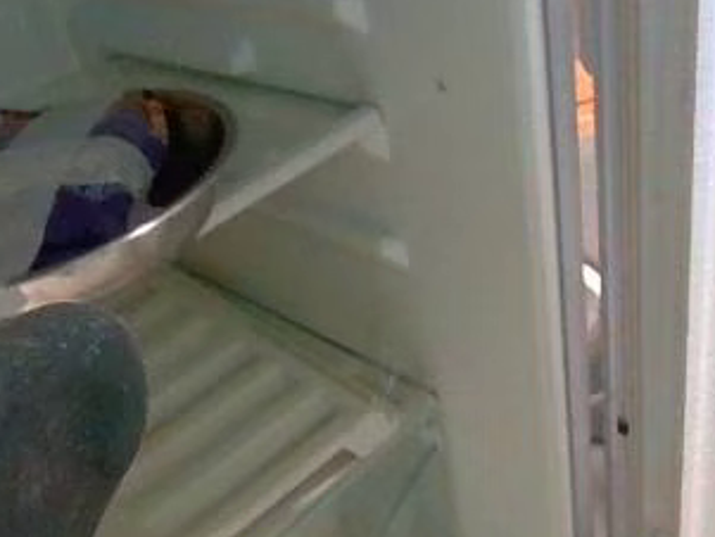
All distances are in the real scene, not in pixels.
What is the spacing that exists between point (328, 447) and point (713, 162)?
0.852 feet

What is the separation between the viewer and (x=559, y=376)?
48.3 cm

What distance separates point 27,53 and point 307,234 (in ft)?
0.66

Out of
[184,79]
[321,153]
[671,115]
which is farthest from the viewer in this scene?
[184,79]

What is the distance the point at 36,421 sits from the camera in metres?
0.08

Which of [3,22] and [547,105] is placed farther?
[3,22]

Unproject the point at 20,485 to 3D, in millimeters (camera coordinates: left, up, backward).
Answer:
(25, -16, -72)

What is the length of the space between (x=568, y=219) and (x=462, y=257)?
0.233ft

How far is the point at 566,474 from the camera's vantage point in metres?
0.53

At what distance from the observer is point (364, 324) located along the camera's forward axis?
1.862 feet

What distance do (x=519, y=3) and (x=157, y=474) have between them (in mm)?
310

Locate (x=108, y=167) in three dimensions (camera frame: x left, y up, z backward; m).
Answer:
(0.097, 0.039, -0.379)

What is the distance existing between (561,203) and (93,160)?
7.72 inches

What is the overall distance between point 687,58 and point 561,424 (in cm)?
22.3

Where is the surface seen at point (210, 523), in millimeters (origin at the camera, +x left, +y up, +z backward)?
(75, -130, -489)

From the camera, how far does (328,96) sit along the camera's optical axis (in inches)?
18.57

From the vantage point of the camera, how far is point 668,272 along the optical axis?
1.331 ft

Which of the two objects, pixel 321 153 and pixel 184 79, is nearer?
pixel 321 153

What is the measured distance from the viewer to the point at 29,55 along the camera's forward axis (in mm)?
578

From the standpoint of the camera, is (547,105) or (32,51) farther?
(32,51)

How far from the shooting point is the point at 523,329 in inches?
18.85

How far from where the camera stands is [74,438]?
83 mm

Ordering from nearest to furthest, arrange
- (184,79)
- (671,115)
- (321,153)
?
1. (671,115)
2. (321,153)
3. (184,79)
